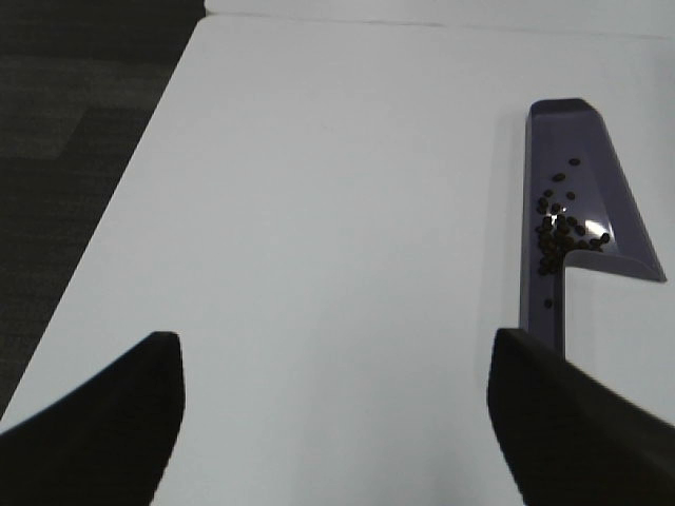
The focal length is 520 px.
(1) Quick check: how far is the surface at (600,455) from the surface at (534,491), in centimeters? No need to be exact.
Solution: ~3cm
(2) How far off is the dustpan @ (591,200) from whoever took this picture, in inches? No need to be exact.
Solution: ~19in
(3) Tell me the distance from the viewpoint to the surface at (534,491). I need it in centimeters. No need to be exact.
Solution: ~10cm
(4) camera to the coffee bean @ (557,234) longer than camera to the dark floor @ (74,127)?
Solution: no
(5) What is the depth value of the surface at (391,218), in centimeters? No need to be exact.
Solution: ~47cm
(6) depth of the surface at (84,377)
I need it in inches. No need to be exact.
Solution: ~15in
